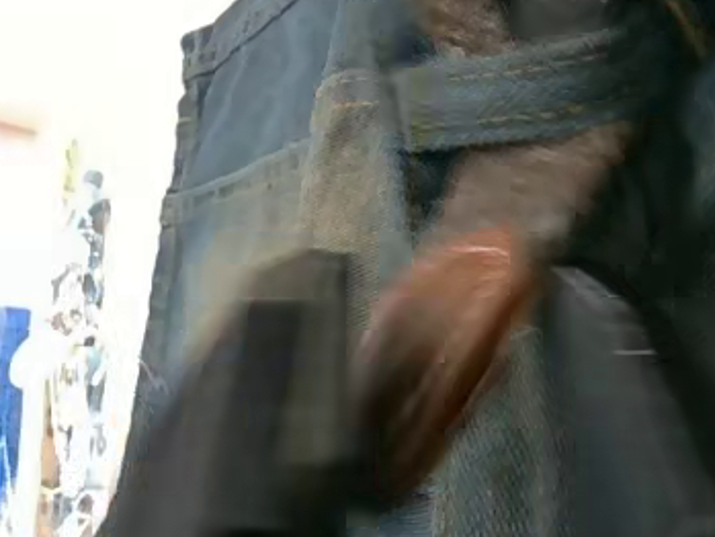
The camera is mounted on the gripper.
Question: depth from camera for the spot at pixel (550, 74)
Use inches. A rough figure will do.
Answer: It's 4 inches away.

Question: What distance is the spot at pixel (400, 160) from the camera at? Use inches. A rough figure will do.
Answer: Estimated at 5 inches.

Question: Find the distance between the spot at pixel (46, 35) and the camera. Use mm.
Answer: Roughly 699 millimeters from the viewpoint.

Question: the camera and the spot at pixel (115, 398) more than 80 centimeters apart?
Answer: No.

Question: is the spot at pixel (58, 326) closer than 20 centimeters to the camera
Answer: No.

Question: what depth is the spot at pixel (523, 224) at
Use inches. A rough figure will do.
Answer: 4 inches from the camera.

